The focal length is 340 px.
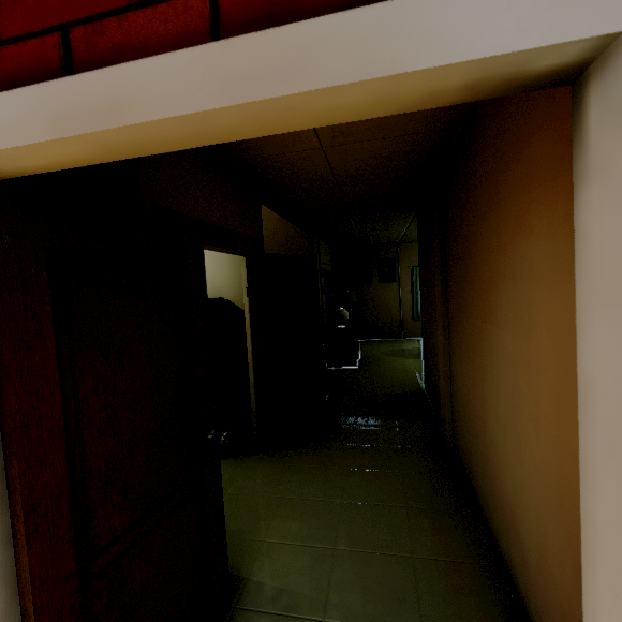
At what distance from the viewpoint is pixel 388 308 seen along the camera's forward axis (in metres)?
10.4

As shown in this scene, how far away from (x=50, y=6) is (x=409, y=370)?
671 centimetres

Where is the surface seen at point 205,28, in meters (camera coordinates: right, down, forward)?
(-0.22, -0.58, 0.68)

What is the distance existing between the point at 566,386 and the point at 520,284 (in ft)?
1.72

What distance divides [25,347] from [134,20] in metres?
0.93

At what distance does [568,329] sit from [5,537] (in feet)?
6.30

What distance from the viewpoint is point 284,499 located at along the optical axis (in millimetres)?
2887

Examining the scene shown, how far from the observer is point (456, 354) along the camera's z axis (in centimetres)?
306

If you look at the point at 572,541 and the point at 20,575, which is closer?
the point at 20,575

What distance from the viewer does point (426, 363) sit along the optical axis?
5.15 meters

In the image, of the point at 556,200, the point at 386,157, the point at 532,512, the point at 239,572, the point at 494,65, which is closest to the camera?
the point at 494,65

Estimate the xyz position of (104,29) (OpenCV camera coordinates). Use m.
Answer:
(-0.45, -0.62, 0.72)

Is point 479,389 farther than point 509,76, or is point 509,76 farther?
point 479,389

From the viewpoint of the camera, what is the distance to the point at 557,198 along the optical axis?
1245mm

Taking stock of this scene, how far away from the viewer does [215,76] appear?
2.12ft

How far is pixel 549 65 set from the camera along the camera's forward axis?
1.97 ft

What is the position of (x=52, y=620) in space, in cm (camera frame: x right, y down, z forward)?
(-81, 97, 107)

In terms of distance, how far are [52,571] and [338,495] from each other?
7.27ft

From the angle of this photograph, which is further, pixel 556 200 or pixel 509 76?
pixel 556 200

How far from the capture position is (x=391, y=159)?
296 cm

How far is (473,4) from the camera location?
0.56m

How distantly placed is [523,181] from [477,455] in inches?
75.8

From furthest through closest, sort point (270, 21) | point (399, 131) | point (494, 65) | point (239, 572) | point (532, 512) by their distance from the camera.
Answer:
1. point (399, 131)
2. point (239, 572)
3. point (532, 512)
4. point (270, 21)
5. point (494, 65)
